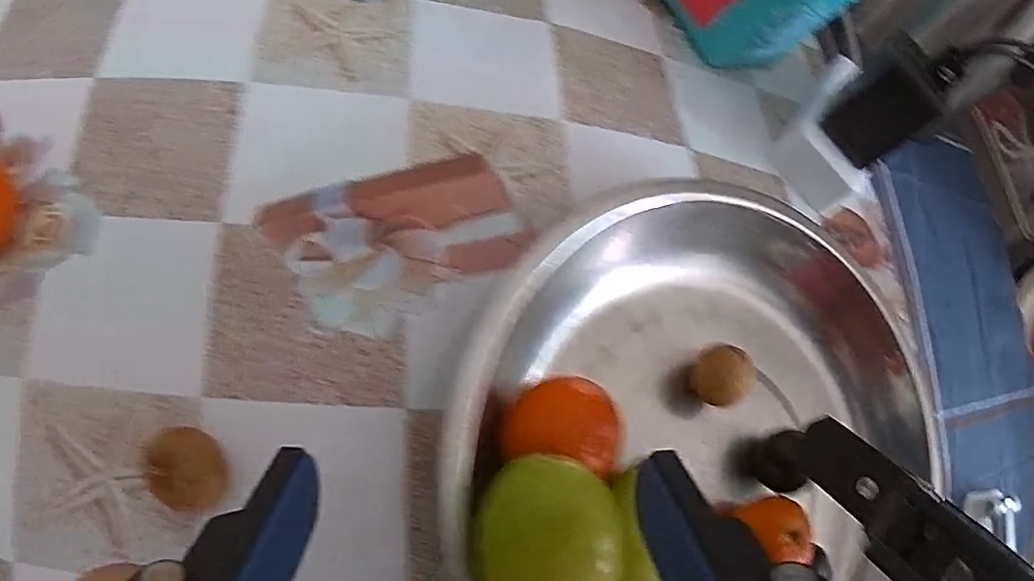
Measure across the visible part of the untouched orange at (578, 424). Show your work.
Real span ≈ 3.5 cm
Edges: (507, 411), (620, 432)
Span in the image = √((620 − 507)² + (432 − 411)²) = 115 px
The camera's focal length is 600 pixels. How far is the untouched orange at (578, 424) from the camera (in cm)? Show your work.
Depth = focal length × real span / span in the image = 600 × 3.5 / 115 = 18.3 cm
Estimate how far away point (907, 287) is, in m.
0.290
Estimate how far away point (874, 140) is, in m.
0.245
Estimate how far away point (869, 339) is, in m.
0.234
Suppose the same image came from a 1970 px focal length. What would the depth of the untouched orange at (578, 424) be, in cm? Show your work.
Depth = focal length × real span / span in the image = 1970 × 3.5 / 115 = 60.0 cm
